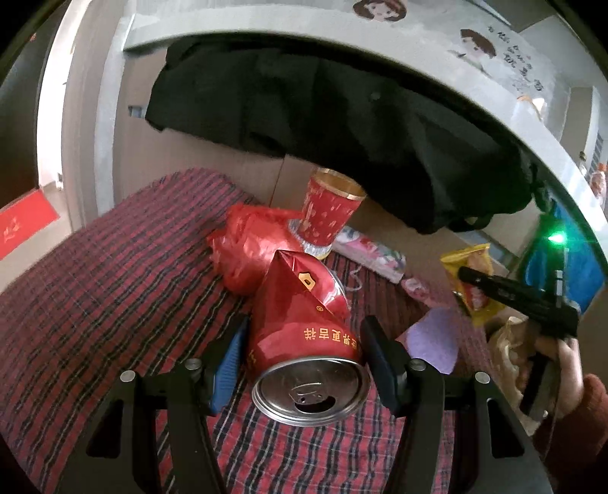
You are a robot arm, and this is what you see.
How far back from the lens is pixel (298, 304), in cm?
Around 10.4 centimeters.
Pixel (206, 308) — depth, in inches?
Roughly 7.5 inches.
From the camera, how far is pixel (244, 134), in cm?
Looks like 30.1 centimeters.
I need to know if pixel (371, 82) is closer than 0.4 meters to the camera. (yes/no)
yes
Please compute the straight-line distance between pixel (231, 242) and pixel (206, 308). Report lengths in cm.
They're about 6.3 centimeters apart.
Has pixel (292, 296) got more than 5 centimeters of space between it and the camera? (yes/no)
yes
